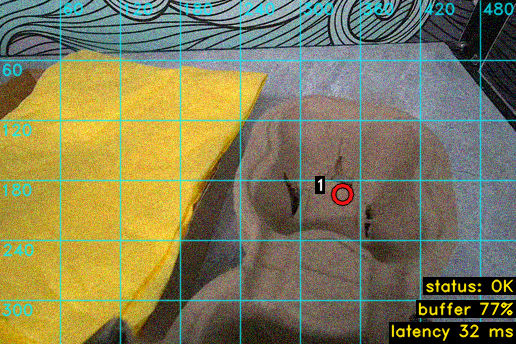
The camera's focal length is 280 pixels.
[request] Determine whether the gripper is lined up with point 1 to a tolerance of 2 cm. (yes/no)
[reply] no
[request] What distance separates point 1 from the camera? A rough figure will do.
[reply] approximately 18 cm
